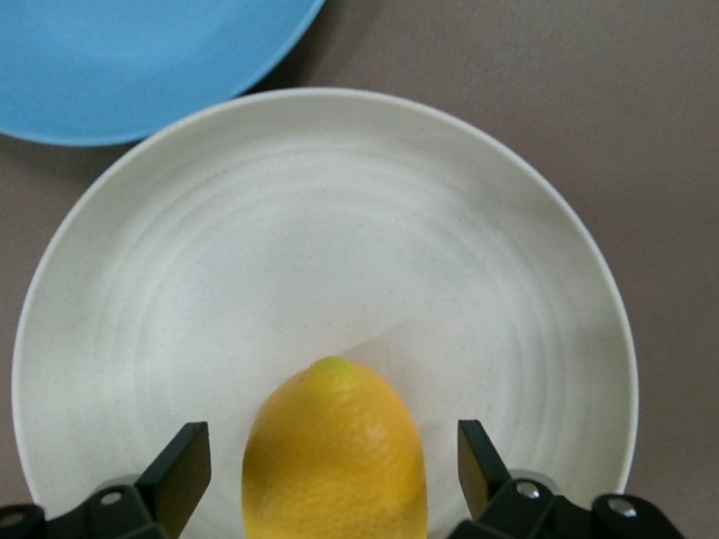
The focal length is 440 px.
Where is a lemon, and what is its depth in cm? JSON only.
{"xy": [333, 465], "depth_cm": 13.0}
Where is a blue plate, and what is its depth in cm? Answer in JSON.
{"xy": [96, 73], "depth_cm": 16.4}
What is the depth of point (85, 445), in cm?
16.7
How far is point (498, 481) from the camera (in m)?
0.113
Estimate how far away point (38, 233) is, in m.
0.188
